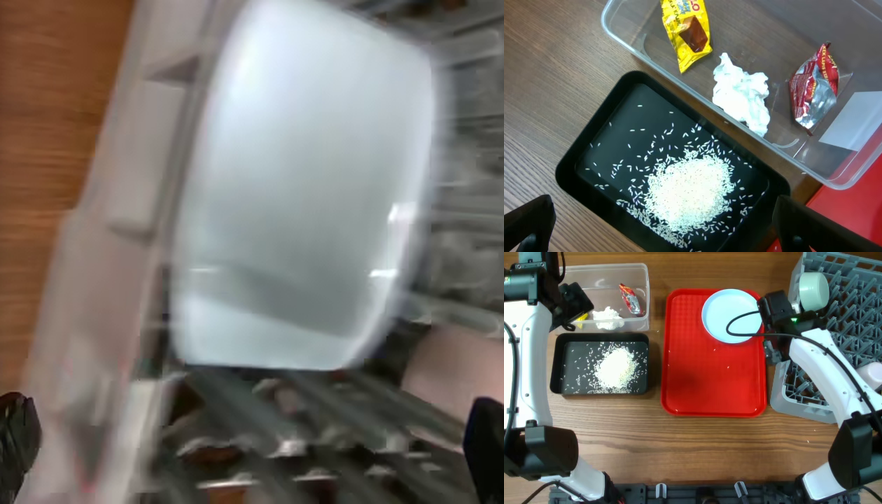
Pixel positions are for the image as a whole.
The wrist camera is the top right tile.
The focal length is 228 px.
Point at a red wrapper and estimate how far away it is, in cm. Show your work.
Pixel: (812, 87)
Edge pixels: (796, 71), (836, 101)
Span in pixels = √((836 - 796)² + (101 - 71)²) = 50 px
Actual span ≈ 6.1 cm
Depth = focal length · actual span / span in pixels = 228 · 6.1 / 50 = 27.8 cm
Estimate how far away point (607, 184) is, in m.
0.336
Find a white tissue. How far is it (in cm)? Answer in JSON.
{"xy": [743, 92], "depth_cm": 29.4}
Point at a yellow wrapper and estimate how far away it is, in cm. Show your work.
Pixel: (687, 29)
Edge pixels: (668, 36), (709, 29)
Span in pixels = √((709 - 668)² + (36 - 29)²) = 42 px
Actual span ≈ 5.3 cm
Depth = focal length · actual span / span in pixels = 228 · 5.3 / 42 = 28.8 cm
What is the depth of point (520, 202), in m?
0.340
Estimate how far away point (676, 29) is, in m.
0.280
